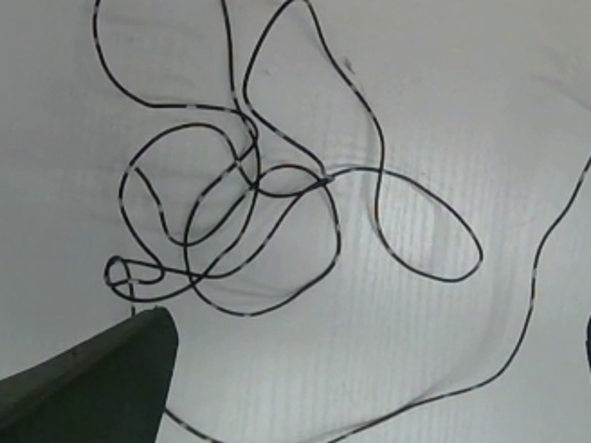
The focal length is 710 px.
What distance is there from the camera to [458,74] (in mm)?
292

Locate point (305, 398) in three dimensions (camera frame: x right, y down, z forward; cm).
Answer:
(0.5, 7.5, 29.7)

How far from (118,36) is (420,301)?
159 mm

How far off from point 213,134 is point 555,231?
15.4cm

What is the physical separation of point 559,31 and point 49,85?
0.680 feet

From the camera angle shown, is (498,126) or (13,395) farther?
(498,126)

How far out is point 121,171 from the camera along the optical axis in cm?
27.9

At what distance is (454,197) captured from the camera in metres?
0.297

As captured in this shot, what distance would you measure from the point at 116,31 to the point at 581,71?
0.193 m

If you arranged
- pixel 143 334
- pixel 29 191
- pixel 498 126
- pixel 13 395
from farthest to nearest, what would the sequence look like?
1. pixel 498 126
2. pixel 29 191
3. pixel 143 334
4. pixel 13 395

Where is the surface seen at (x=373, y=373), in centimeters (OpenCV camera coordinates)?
(3.4, 6.5, 30.0)

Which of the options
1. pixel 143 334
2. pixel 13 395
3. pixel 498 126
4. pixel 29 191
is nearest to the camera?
pixel 13 395

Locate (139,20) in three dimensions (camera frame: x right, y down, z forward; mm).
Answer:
(-57, -75, 275)

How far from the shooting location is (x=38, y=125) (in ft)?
0.899

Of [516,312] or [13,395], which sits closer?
[13,395]

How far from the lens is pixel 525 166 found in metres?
0.300

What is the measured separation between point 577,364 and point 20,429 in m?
0.278

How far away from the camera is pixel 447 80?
0.292 m

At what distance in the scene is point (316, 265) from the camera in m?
0.292

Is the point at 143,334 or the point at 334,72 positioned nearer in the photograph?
the point at 143,334

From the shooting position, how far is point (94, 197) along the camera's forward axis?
0.914 ft

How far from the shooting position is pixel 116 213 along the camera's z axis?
0.920ft

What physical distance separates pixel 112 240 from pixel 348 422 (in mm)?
123
